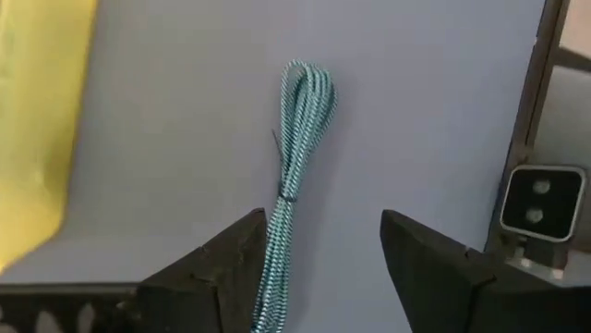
Is the yellow bin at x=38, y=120 on the gripper's right or left side? Answer in a sentence. With the gripper as reference, the yellow bin sits to the left.
The yellow bin — how far ahead of the fingertips along the approach axis (metres)? Answer in a sentence. The forward distance from the fingertips along the tool axis to the yellow bin is 0.036 m.
Operator here: in the gripper camera, should I jog up or down to aim at the yellow bin? Answer in a sentence. Judging by the wrist camera, the tool tip reaches alignment with the yellow bin by moving up.
